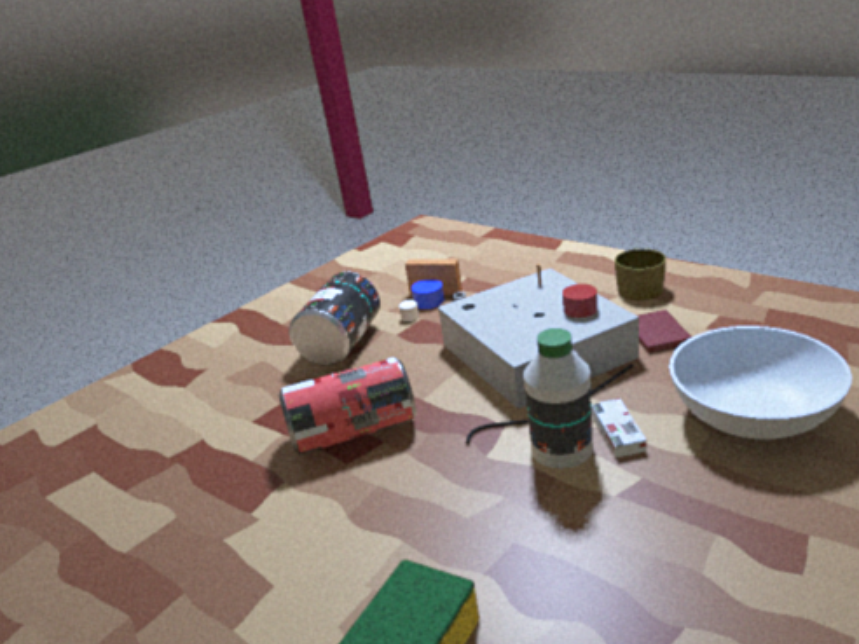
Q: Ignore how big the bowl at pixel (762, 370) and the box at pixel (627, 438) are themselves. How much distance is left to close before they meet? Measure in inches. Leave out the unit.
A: 2
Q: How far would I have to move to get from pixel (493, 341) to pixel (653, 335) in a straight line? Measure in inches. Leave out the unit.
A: 7
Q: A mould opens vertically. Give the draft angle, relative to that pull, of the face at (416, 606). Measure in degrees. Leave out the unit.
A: 90
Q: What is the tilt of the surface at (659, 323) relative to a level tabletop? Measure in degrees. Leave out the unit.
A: 0
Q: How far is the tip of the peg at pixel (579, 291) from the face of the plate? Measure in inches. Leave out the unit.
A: 1
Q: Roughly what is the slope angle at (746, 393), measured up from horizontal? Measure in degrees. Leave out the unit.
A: 2
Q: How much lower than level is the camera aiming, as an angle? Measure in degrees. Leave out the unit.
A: 27
